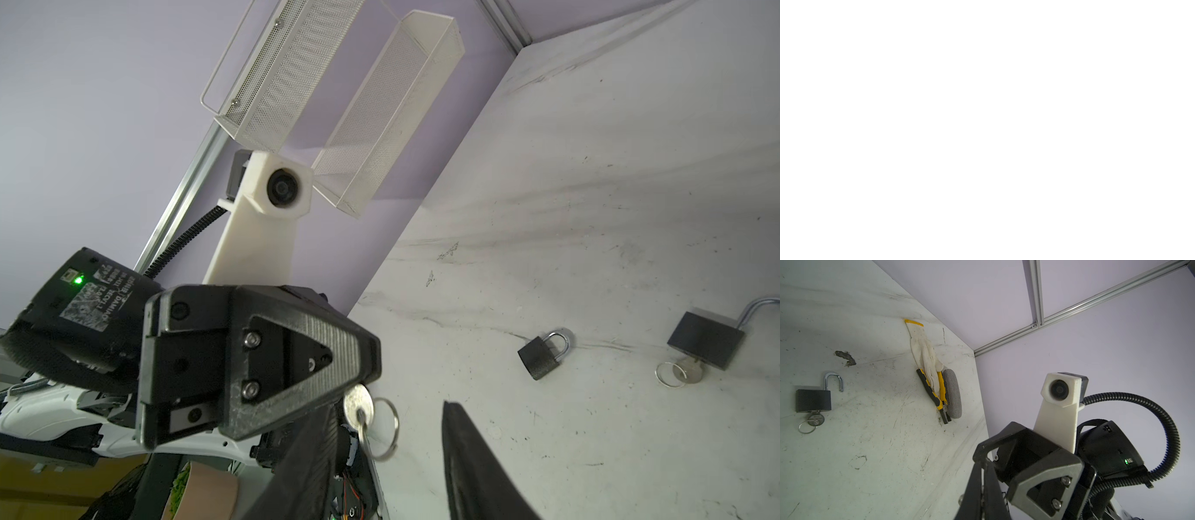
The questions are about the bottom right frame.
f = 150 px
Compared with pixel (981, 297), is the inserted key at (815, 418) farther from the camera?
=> Nope.
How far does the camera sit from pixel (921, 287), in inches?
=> 18.7 inches.
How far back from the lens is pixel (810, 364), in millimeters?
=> 217 millimeters.
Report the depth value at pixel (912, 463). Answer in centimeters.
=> 32.2 centimeters.
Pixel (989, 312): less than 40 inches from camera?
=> Yep.
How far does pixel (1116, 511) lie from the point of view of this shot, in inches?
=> 9.2 inches.
